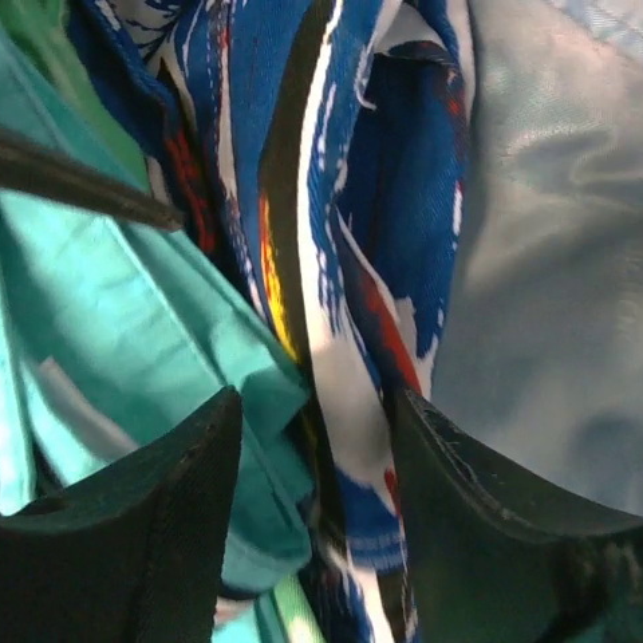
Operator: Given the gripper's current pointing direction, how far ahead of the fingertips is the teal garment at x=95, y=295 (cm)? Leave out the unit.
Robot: 1
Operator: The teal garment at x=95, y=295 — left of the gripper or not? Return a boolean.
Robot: True
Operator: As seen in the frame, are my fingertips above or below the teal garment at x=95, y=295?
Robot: Below
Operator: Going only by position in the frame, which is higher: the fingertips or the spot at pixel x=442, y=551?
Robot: The fingertips
